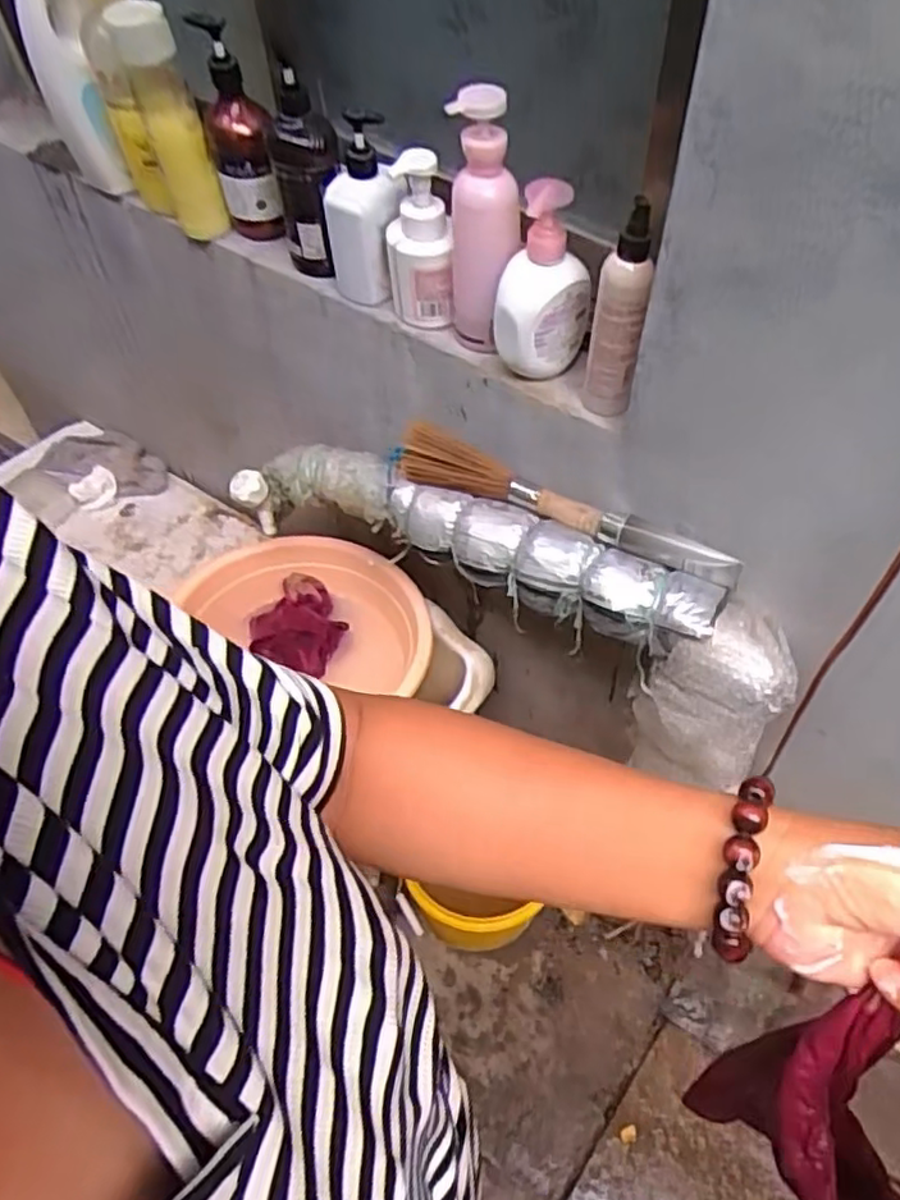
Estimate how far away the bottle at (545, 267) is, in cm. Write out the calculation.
Edges: (567, 181), (527, 380)
True size: about 19.1 cm
Size in the image = sqrt((567 - 527)^2 + (380 - 181)^2) = 203 px
Focal length: about 780 px
Distance = focal length * true size / size in the image = 780 * 19.1 / 203 = 73.4 cm
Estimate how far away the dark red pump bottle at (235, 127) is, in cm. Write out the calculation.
Edges: (219, 19), (259, 241)
True size: about 24.1 cm
Size in the image = sqrt((259 - 219)^2 + (241 - 19)^2) = 226 px
Distance = focal length * true size / size in the image = 780 * 24.1 / 226 = 83.2 cm
